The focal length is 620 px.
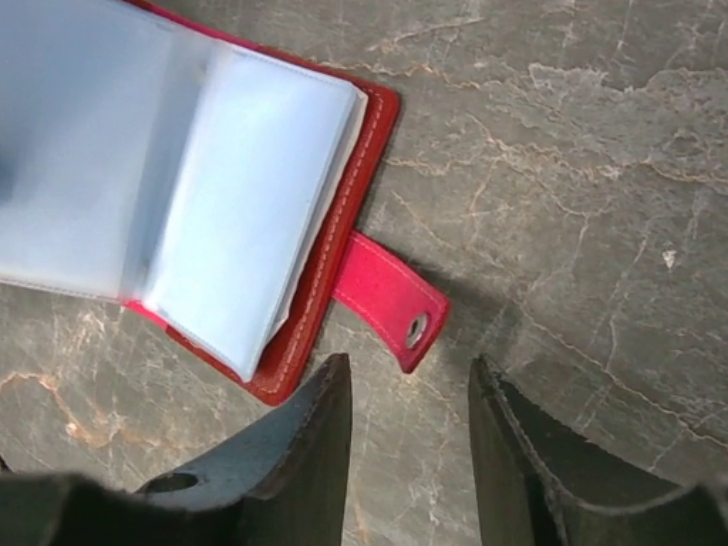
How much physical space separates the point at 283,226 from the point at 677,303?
11.2cm

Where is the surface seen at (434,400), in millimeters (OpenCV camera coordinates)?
(20, 36, 174)

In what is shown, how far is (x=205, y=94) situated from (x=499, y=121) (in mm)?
102

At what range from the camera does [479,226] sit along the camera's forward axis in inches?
6.59

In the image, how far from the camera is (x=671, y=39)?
0.143 meters

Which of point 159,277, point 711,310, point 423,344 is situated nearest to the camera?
point 711,310

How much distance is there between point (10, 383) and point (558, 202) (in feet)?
0.817

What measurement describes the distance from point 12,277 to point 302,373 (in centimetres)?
9.9

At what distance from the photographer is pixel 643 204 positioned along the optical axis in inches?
5.73

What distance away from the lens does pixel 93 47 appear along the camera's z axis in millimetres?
195

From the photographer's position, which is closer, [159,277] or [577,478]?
[577,478]

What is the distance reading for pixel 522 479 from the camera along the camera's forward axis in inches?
2.90

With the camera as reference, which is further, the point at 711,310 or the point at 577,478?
the point at 711,310

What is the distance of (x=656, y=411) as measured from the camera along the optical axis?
143 mm

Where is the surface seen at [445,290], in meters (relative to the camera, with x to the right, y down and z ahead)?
(0.023, 0.005, 0.173)

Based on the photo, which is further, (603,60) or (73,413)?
(73,413)

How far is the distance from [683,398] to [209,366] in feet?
0.500

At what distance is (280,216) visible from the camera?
0.624 ft

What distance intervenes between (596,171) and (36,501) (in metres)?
0.145

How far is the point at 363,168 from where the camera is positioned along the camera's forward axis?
0.180 metres

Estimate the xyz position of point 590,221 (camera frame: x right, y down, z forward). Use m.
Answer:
(0.058, -0.013, 0.152)

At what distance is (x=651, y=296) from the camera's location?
0.472 ft

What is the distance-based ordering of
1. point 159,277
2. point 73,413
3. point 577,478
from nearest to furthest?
point 577,478 < point 159,277 < point 73,413
